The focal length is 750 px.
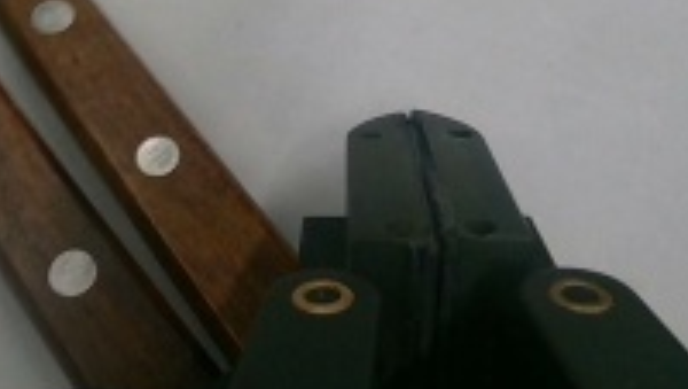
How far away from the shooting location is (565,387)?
2.38 inches

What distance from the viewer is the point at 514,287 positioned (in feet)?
0.239

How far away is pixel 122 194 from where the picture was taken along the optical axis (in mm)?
101

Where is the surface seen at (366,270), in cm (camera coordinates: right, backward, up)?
(0.2, -7.7, -0.8)

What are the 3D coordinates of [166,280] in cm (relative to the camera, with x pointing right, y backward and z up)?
(-2.4, -10.3, -1.2)

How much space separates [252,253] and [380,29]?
49 millimetres

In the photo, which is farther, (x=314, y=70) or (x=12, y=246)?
(x=314, y=70)

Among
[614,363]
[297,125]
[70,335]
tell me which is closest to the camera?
[614,363]

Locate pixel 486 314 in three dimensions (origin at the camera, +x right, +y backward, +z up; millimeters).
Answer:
(14, -77, -12)

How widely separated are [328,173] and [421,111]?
0.71 inches

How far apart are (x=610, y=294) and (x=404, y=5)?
74 millimetres

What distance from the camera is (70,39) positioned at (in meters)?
0.106

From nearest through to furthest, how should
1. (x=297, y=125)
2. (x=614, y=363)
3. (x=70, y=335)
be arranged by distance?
(x=614, y=363) < (x=70, y=335) < (x=297, y=125)

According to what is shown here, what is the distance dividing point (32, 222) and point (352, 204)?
1.70 inches

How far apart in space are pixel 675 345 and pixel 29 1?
0.095 m

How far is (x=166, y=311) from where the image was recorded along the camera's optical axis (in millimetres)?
96

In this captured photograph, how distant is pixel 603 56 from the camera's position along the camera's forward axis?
0.431 ft

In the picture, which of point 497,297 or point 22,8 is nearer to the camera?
point 497,297

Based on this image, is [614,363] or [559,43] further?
[559,43]

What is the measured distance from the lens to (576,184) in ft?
0.399

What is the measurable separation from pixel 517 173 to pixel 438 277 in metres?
0.049

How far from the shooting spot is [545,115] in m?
0.125

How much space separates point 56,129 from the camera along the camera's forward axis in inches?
4.39
